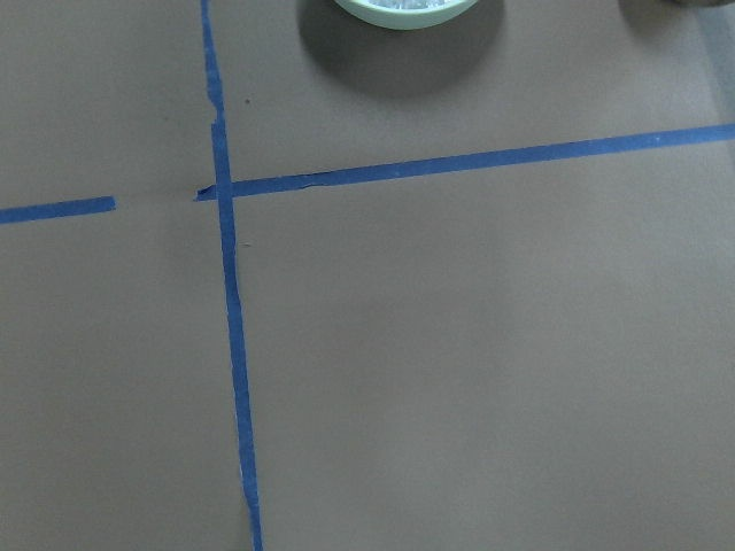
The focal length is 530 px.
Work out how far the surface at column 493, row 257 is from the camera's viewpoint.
It's about 0.341 m away.

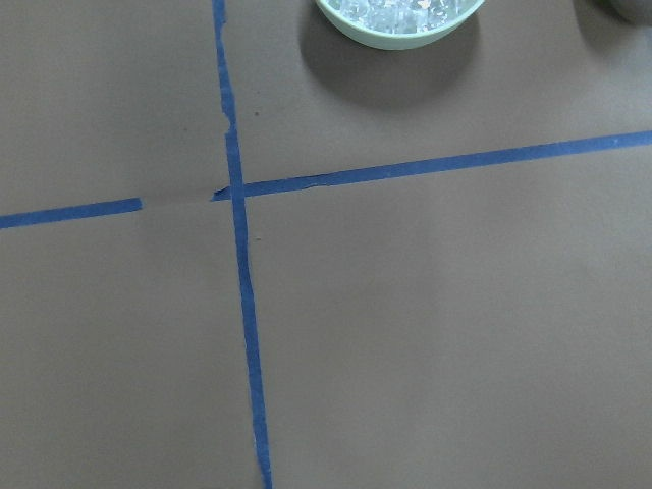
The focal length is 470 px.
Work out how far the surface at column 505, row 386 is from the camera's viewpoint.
It's about 0.334 m away.

